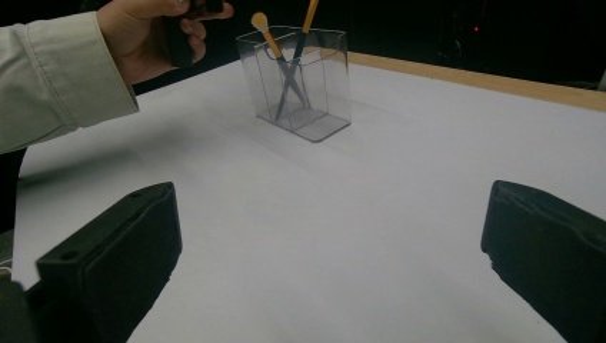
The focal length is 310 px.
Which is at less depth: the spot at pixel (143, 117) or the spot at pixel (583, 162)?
the spot at pixel (583, 162)
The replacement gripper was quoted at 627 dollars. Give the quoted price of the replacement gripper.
627 dollars
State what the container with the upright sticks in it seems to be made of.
Clear plastic
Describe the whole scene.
A clear container holding two thin utensils with yellow-orange ends stands on a white surface. A person's hand in a pale sleeve reaches in from the upper left, holding something black. Two dark gripper fingers show at the lower left and right, and the background is dark.
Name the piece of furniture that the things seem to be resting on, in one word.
Table
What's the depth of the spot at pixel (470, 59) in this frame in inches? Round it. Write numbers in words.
seventy inches
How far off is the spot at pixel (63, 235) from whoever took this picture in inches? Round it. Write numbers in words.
eleven inches
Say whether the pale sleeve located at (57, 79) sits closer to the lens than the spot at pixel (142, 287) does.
no
